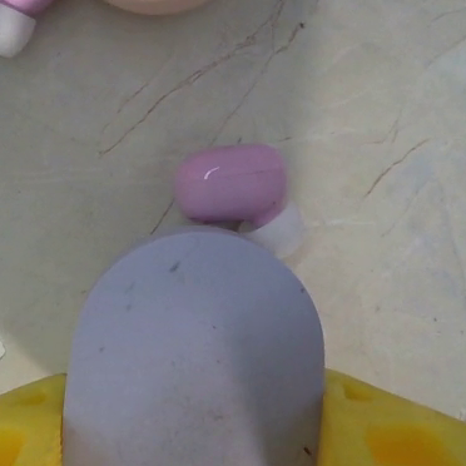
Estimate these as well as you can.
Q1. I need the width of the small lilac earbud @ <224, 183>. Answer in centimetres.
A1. Looks like 1.5 cm.

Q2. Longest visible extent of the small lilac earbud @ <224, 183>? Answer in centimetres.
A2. It's about 2.4 cm long.

